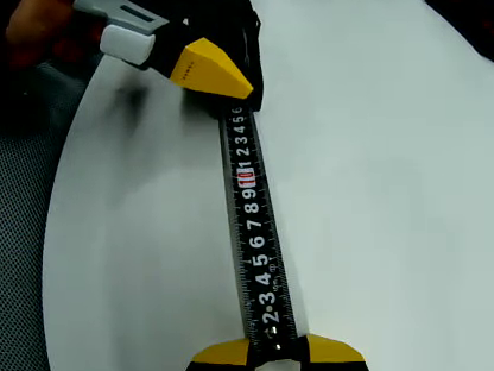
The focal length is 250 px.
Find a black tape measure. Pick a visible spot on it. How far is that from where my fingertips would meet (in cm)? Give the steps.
Where the fingertips would meet: pixel (287, 326), depth ≈ 12.5 cm
Black tape measure: pixel (260, 272), depth ≈ 12.0 cm
Ahead = object depth − fingertip depth = 12.0 − 12.5 = -0.5 cm
Right of the fingertips ≈ -1.3 cm
Down from the fingertips ≈ -3.2 cm
Total distance = √(ahead² + right² + down²) = √((-0.5)² + (-1.3)² + (-3.2)²) = 3.5 cm
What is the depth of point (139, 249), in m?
0.144
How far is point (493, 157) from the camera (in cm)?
17.0
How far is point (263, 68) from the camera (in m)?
0.201
